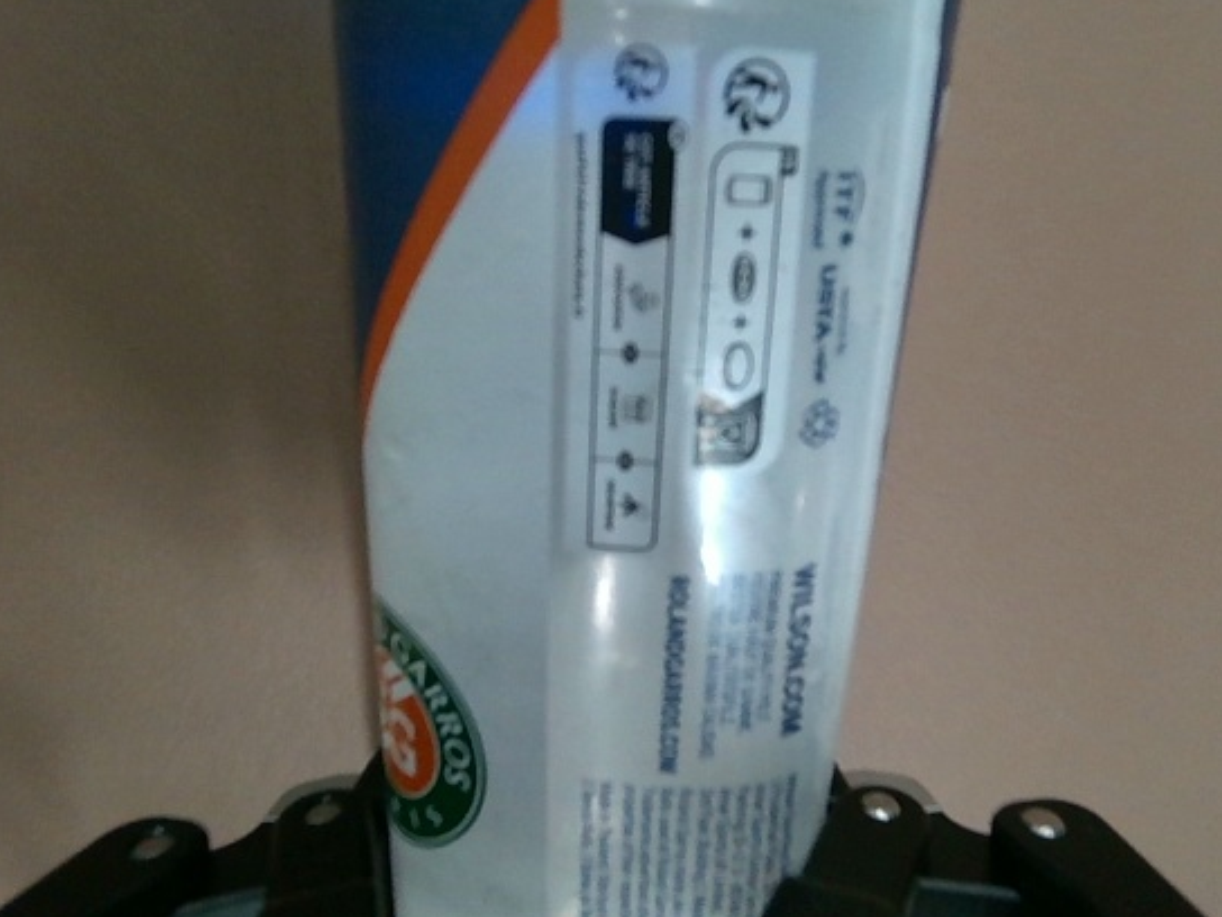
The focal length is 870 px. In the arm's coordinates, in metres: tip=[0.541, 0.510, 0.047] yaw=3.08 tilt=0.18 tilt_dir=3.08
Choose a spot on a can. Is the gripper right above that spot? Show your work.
Can: pixel (643, 93)
Going straight down, the gripper lands at: (586, 647)
Offset right in the image ≈ -0.004 m
Offset up in the image ≈ 0.098 m
Image right, in the arm's axes = (cos(yaw), sin(yaw)) = (cos(3.08), sin(3.08)) = (-0.998, 0.062)
Image up, in the arm's axes = (-sin(yaw), cos(yaw)) = (-0.062, -0.998)
Move = offset right × image right + offset up × image up = -0.004 × (-0.998, 0.062) + 0.098 × (-0.062, -0.998) = (-0.002, -0.098) m
Target = tip + move = (0.541, 0.510) + (-0.002, -0.098) = (0.539, 0.412) m
Length of the move = √((-0.002)² + (-0.098)²) = 0.098 m
Lined up (within 0.02 m)? 0.098 ≥ 0.02, so no
